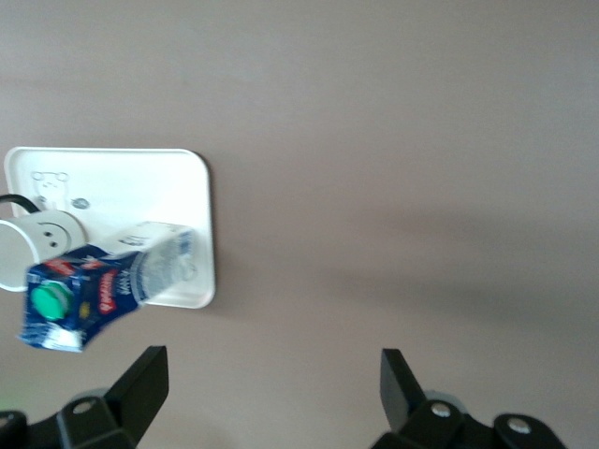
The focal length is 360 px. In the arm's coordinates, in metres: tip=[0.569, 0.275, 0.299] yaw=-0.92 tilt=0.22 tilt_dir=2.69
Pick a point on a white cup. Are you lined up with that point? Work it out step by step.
White cup: pixel (36, 238)
Where the gripper would land: (338, 222)
Error right in the image ~ -0.372 m
Error up in the image ~ -0.012 m
Image right, in the arm's axes = (cos(yaw), sin(yaw)) = (cos(-0.92), sin(-0.92)) = (0.606, -0.796)
Image up, in the arm's axes = (-sin(yaw), cos(yaw)) = (0.796, 0.606)
Move = error right * image right + error up * image up = -0.372 * (0.606, -0.796) + (-0.012) * (0.796, 0.606) = (-0.235, 0.289) m
Target = tip + move = (0.569, 0.275) + (-0.235, 0.289) = (0.334, 0.564) m
Distance to move = sqrt((-0.235)**2 + 0.289**2) = 0.372 m
Lined up (within 0.02 m)? 0.372 >= 0.02, so no
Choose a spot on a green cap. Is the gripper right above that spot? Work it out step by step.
Green cap: pixel (51, 298)
Where the gripper would land: (338, 222)
Error right in the image ~ -0.228 m
Error up in the image ~ -0.031 m
Image right, in the arm's axes = (cos(yaw), sin(yaw)) = (cos(-0.92), sin(-0.92)) = (0.606, -0.796)
Image up, in the arm's axes = (-sin(yaw), cos(yaw)) = (0.796, 0.606)
Move = error right * image right + error up * image up = -0.228 * (0.606, -0.796) + (-0.031) * (0.796, 0.606) = (-0.163, 0.163) m
Target = tip + move = (0.569, 0.275) + (-0.163, 0.163) = (0.406, 0.438) m
Distance to move = sqrt((-0.163)**2 + 0.163**2) = 0.231 m
Lined up (within 0.02 m)? 0.231 >= 0.02, so no
